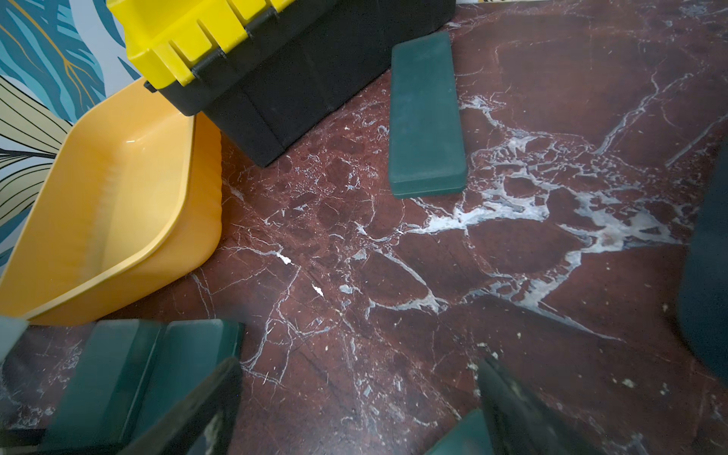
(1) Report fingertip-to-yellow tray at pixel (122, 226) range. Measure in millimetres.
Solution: 444
